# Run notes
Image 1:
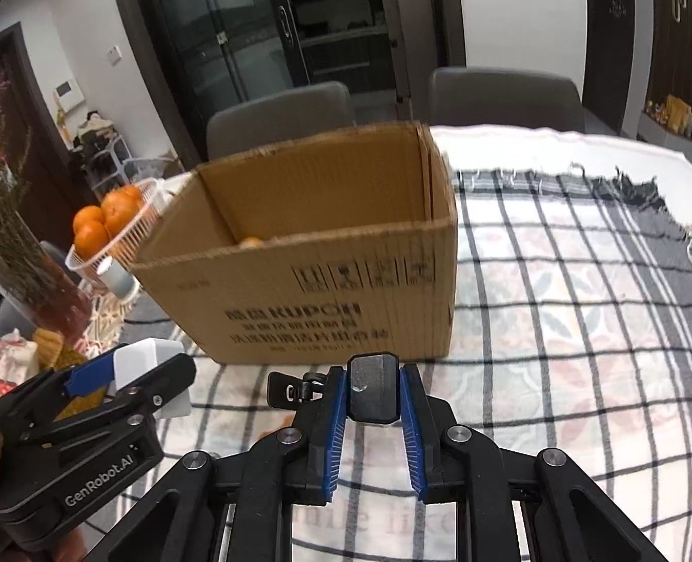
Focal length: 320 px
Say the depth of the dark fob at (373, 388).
11.0 centimeters
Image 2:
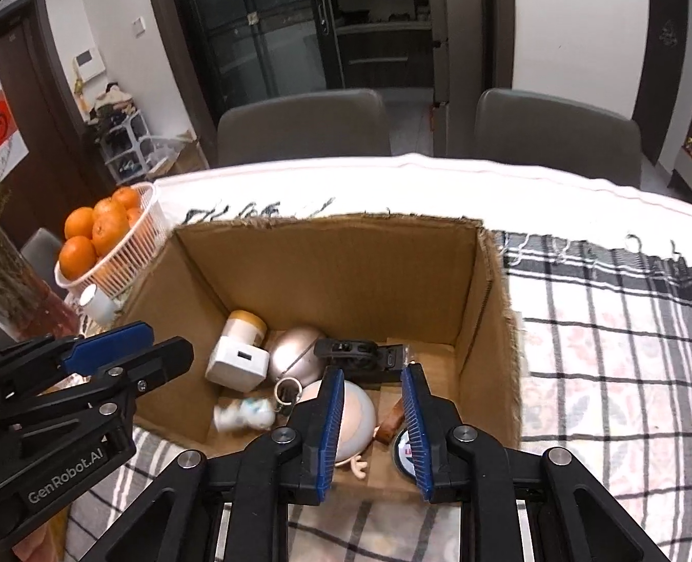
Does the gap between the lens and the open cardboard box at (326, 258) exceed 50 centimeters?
no
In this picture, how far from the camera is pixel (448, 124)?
140.7 centimeters
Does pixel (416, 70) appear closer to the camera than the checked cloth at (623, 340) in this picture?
no
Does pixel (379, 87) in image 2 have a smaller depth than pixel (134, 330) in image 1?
no
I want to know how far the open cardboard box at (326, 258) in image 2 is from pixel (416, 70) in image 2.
316.7 centimeters
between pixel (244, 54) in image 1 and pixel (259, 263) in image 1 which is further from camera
pixel (244, 54) in image 1
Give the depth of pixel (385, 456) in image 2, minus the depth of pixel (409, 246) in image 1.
5.7 centimeters
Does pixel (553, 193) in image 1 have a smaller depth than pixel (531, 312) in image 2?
no
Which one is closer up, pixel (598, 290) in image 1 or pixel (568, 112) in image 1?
pixel (598, 290) in image 1
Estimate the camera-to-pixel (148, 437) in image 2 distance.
26.5 centimeters
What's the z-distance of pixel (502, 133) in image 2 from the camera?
47.6 centimeters
